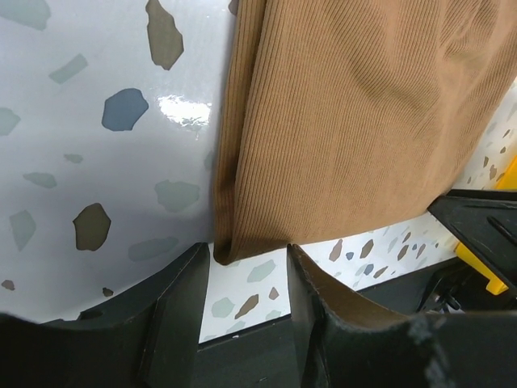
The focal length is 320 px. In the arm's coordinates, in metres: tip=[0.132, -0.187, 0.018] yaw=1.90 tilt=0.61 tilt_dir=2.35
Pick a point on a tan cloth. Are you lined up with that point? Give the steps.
Tan cloth: at (361, 103)
Where the gripper would land if it went straight down: (246, 248)
Gap right in the picture ≈ 0.058 m
Gap up in the picture ≈ 0.062 m
Picture right, in the arm's axes = (cos(yaw), sin(yaw)) = (cos(1.90), sin(1.90)) = (-0.323, 0.946)
Picture up, in the arm's axes = (-sin(yaw), cos(yaw)) = (-0.946, -0.323)
Move = gap right × picture right + gap up × picture up = 0.058 × (-0.323, 0.946) + 0.062 × (-0.946, -0.323) = (-0.077, 0.035) m
New position = tip + move = (0.132, -0.187) + (-0.077, 0.035) = (0.055, -0.152) m
Distance to move = √((-0.077)² + 0.035²) = 0.085 m
Lined up (within 0.02 m)? 0.085 ≥ 0.02, so no
